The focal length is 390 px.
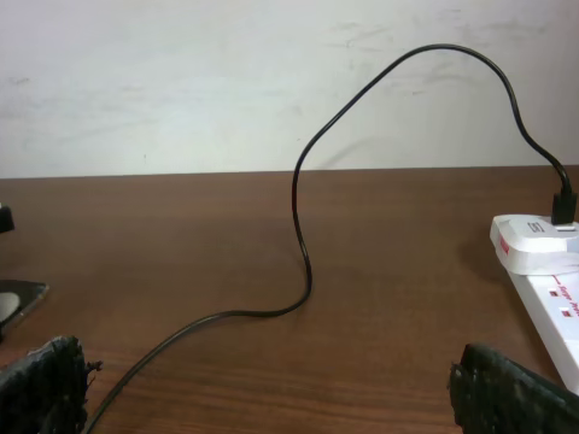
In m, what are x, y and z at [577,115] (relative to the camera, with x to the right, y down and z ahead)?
(0.392, -0.139, 0.545)

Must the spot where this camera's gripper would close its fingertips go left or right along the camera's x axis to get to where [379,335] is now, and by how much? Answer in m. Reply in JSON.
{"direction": "right", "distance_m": 0.078}

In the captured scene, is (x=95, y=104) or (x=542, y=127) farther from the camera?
(x=95, y=104)

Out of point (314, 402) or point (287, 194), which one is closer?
point (314, 402)

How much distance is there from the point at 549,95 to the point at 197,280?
0.52m

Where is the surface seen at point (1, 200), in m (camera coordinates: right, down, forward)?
(-0.478, -0.027, 0.626)

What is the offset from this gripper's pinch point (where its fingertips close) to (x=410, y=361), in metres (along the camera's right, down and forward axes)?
(0.096, 0.075, 0.205)

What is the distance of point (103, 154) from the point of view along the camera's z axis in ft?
2.19

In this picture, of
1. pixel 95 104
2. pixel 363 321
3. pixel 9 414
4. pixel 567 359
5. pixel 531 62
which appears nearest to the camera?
pixel 9 414

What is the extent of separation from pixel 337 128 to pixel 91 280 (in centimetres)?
39.5

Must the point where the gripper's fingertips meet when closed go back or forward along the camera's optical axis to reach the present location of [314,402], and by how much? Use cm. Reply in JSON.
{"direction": "forward", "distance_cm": 18.0}

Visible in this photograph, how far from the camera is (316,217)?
501 millimetres

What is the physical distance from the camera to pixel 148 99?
1.993 ft

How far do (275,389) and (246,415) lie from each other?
0.091ft

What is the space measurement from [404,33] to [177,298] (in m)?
0.44

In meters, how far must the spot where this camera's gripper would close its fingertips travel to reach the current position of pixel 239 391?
0.22

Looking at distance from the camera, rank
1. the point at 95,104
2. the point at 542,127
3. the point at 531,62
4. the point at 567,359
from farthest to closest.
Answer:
the point at 95,104 → the point at 542,127 → the point at 531,62 → the point at 567,359

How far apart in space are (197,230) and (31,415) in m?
0.43

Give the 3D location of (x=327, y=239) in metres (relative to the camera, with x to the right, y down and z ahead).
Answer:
(0.043, 0.026, 0.456)

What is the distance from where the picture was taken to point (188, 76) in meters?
0.58

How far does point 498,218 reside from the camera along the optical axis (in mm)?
374

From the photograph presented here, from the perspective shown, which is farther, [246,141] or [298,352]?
[246,141]

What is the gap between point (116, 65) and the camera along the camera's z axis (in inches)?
23.14

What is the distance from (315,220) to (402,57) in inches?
9.59

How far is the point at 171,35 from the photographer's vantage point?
0.56m

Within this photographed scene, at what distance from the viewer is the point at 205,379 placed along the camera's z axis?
298 mm

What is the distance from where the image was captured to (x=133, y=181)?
653mm
